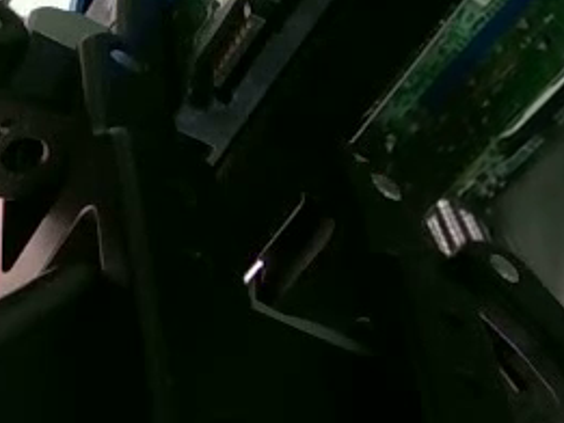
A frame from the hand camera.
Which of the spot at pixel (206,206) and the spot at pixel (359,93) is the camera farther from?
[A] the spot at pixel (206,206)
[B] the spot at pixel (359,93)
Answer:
[B]
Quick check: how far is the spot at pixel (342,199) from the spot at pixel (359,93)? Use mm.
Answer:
15 mm.
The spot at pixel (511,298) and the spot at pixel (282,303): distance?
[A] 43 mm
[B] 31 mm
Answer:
[B]
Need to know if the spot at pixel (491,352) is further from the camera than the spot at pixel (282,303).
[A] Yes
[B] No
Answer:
[B]
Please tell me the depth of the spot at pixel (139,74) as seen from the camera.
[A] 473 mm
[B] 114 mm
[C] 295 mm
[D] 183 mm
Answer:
[B]
